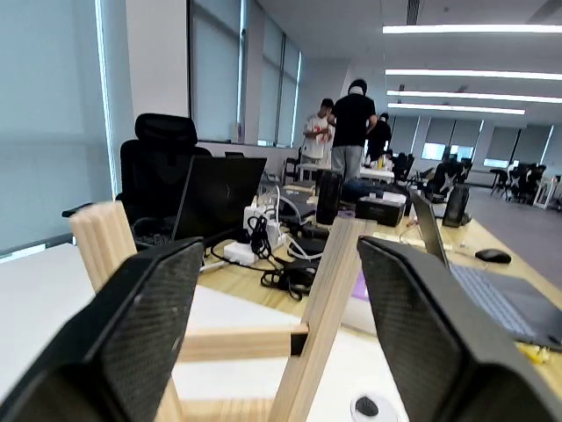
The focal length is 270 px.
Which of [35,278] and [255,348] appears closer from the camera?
[255,348]

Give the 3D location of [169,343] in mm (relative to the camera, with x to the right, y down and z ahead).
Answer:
(-32, 34, 77)

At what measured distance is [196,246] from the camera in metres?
0.09

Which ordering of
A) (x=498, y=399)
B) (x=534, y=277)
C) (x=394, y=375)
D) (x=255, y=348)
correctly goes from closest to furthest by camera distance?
(x=498, y=399)
(x=394, y=375)
(x=255, y=348)
(x=534, y=277)

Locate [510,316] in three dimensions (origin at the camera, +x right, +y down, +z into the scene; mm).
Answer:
(465, 183, 537)

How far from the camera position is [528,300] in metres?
0.61

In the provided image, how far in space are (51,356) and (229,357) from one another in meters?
0.18

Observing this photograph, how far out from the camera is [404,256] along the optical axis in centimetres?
7.5

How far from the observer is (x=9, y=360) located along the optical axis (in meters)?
0.32

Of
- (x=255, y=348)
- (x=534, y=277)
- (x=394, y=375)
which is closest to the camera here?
(x=394, y=375)

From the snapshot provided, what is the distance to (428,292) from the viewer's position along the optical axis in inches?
2.43

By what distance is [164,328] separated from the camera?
7.3cm

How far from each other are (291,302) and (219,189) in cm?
34.4

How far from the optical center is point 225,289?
546mm

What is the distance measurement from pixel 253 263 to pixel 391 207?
76.3 centimetres

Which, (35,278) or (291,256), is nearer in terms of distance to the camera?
(35,278)

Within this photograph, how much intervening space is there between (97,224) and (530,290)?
2.960 ft

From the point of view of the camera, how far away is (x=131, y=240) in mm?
179

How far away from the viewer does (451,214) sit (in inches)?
49.36

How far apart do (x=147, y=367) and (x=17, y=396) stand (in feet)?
0.09

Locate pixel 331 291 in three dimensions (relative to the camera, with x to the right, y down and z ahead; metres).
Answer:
(0.039, 0.051, 0.206)

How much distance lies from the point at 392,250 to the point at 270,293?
0.49 meters

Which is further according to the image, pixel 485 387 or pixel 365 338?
pixel 365 338
